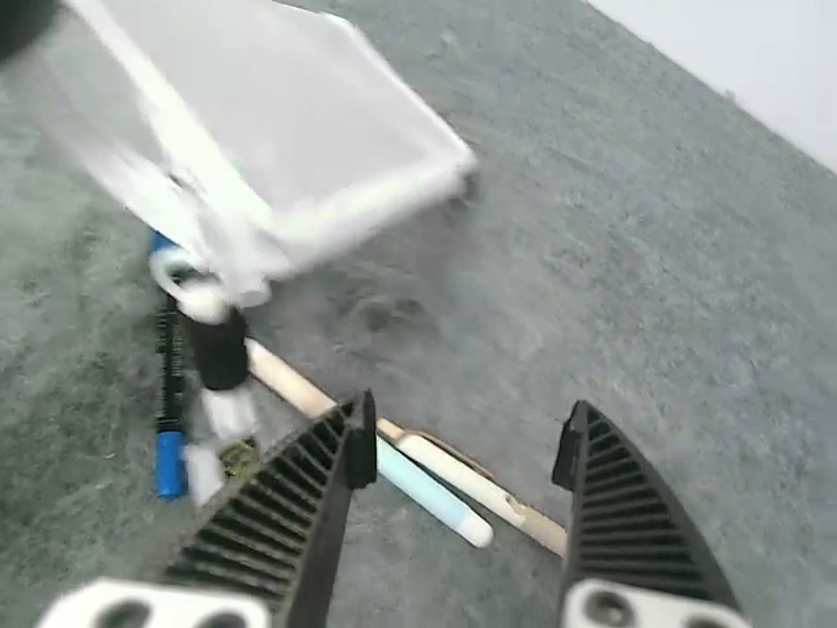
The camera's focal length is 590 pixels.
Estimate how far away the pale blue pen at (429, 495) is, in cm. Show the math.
Actual size ~ 1.3 cm
Endpoints: (421, 507), (440, 482)
Size in pixels = sqrt((440 - 421)**2 + (507 - 482)**2) = 31 px
Depth = focal length * actual size / size in pixels = 590 * 1.3 / 31 = 24.7 cm
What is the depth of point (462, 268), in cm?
31.6
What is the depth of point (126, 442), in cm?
24.9
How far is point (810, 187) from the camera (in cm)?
40.4
